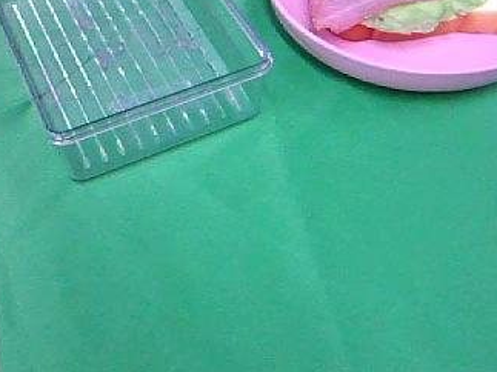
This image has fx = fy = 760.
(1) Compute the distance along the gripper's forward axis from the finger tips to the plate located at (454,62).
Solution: Estimated 37.5 centimeters.
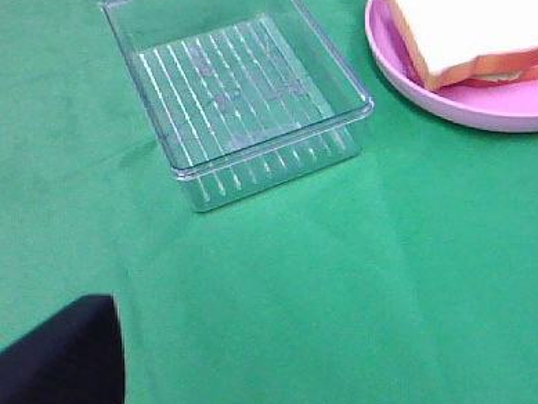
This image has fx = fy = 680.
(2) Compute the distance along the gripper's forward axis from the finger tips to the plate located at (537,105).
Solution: Estimated 37.5 centimeters.
